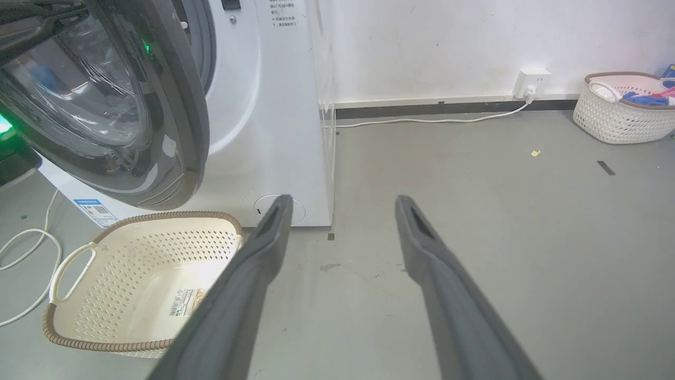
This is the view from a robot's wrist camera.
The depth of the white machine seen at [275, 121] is 41.9 centimeters.
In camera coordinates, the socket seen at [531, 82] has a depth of 86.8 centimeters.
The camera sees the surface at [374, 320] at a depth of 49.5 centimeters.
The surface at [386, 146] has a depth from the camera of 87.6 centimeters.
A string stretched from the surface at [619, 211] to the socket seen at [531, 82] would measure 49.6 centimeters.
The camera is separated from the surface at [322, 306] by 51.9 centimeters.
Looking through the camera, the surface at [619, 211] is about 62.2 centimeters away.
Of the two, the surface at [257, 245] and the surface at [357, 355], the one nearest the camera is the surface at [257, 245].
